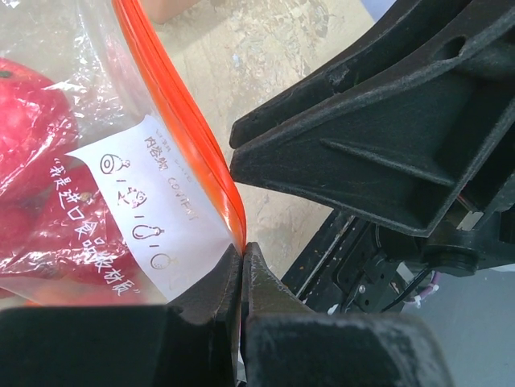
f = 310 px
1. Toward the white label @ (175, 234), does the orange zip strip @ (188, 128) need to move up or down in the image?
Down
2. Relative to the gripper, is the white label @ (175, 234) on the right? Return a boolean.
False
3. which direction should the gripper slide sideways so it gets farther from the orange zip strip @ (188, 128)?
Right
